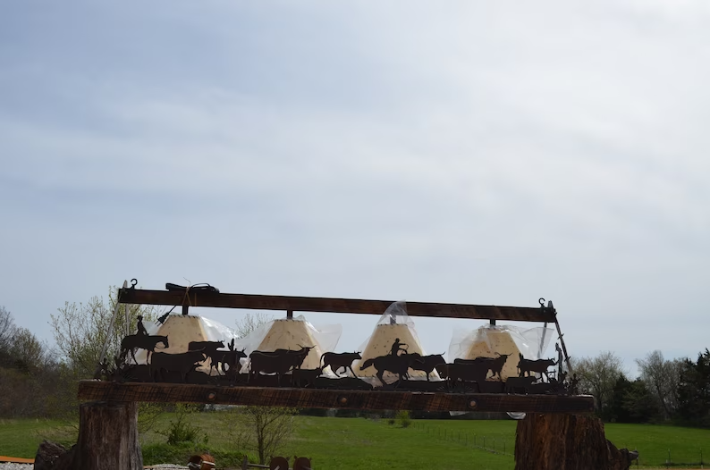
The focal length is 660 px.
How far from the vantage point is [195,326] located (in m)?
6.80

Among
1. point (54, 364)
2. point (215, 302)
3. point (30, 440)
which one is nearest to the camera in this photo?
point (215, 302)

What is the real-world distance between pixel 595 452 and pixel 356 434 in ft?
69.4

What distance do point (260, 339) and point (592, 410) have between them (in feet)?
11.4

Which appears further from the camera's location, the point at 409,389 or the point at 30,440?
the point at 30,440

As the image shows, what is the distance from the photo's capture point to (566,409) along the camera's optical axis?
253 inches

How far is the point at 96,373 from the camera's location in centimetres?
626

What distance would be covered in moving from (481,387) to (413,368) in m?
0.69

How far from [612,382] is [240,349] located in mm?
29628

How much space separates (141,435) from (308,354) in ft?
53.5

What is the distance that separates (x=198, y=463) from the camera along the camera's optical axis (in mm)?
7375

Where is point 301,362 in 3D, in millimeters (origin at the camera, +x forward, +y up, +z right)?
(6227, -1211, -506)

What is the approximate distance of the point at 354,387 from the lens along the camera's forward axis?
6.22 m

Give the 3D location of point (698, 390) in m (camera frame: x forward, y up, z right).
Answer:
(28.80, -6.82, 15.11)

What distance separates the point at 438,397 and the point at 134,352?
2979 mm

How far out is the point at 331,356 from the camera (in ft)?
21.1

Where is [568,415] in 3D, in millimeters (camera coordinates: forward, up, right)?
(6688, -1839, 2177)

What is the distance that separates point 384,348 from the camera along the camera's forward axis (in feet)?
22.2

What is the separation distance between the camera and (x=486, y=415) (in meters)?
34.3

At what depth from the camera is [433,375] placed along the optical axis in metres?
6.64

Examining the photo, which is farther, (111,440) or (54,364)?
(54,364)

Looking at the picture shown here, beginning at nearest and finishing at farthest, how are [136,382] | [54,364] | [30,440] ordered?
[136,382] → [30,440] → [54,364]

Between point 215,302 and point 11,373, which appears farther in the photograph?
point 11,373
